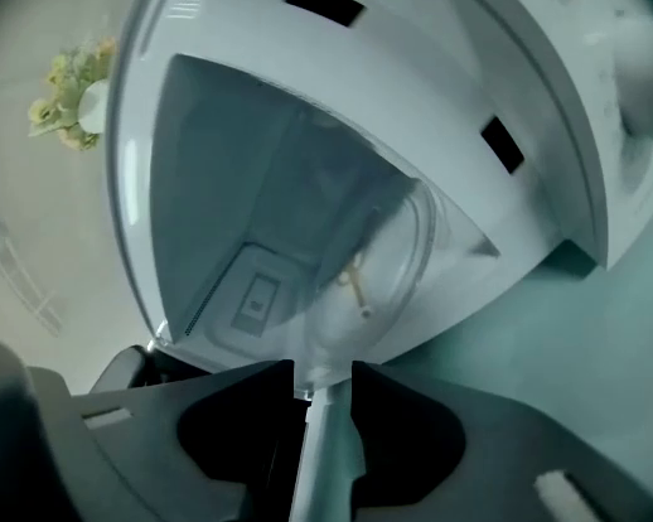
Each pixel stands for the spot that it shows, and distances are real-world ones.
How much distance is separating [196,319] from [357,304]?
22.2 cm

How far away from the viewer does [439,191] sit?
70 millimetres

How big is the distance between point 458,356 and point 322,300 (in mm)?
203

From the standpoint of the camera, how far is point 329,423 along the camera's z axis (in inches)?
7.59

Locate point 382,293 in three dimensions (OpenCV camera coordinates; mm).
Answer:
(50, 28, 164)

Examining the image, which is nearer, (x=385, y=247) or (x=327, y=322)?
(x=385, y=247)

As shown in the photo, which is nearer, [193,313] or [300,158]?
[193,313]

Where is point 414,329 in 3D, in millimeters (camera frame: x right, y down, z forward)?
(67, 52, 132)

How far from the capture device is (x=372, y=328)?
16.2cm

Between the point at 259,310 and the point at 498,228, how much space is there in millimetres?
338

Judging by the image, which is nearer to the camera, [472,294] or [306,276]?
[472,294]

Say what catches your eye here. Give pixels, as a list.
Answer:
- glass turntable plate (395, 246)

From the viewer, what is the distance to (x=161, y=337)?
186 millimetres

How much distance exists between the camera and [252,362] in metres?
0.232

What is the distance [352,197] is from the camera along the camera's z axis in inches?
12.56

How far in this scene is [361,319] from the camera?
0.586 ft

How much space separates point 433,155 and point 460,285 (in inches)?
3.16

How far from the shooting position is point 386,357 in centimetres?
15.7
